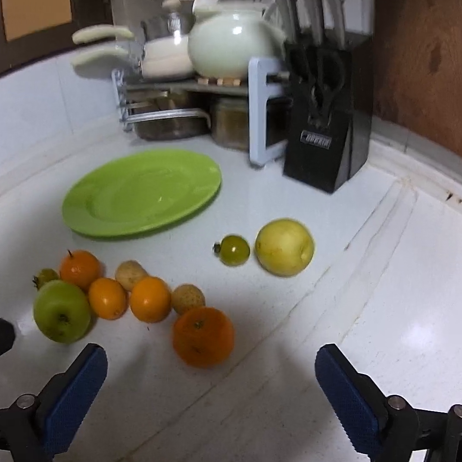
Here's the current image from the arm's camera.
From the camera's view, which side of the big orange at pixel column 203, row 336 should you push, left or right, to slide it away from the yellow fruit at pixel column 285, row 247? right
Which of the yellow fruit at pixel column 285, row 247 or the big orange at pixel column 203, row 336 could be slid left, as the camera sees it, without getting any closer to the other? the big orange
If you read the image row by row starting at the top edge, which of the yellow fruit at pixel column 285, row 247 or the big orange at pixel column 203, row 336 comes up first? the yellow fruit
